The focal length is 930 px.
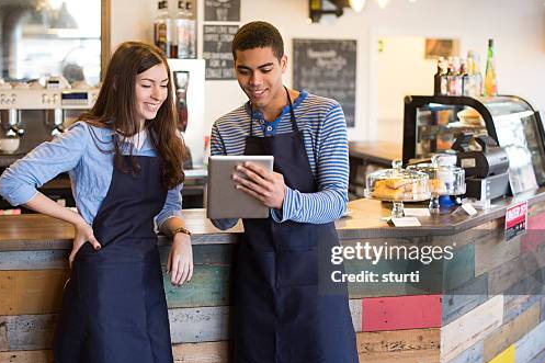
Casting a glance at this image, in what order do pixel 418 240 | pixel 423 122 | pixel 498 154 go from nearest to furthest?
pixel 418 240 < pixel 498 154 < pixel 423 122

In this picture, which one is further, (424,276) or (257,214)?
(424,276)

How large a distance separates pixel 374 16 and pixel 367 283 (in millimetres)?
5380

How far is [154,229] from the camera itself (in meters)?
2.76

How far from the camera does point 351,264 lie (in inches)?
124

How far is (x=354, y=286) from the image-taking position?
319cm

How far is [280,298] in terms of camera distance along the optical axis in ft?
9.24

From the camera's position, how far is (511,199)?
3.96 m

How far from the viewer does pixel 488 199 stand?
3805mm

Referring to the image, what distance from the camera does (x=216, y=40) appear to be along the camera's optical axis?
24.2 feet

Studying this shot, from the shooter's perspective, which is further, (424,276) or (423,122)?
(423,122)

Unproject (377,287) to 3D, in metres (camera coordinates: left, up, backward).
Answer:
(-0.36, -0.37, -3.22)

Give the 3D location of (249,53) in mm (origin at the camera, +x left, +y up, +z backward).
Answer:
(65, 365, -2650)

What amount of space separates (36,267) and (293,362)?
84 cm

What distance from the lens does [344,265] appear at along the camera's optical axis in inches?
121

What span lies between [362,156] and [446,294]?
11.7 ft

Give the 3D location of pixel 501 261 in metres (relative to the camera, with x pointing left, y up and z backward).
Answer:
(-0.93, -0.32, -3.79)

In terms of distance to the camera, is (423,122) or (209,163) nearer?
(209,163)

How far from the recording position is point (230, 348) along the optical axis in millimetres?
3065

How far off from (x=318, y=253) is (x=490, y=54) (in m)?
2.38

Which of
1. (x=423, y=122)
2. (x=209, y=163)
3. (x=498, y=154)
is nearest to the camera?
(x=209, y=163)

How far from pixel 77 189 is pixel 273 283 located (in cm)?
65

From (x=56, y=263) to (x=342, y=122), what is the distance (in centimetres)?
98
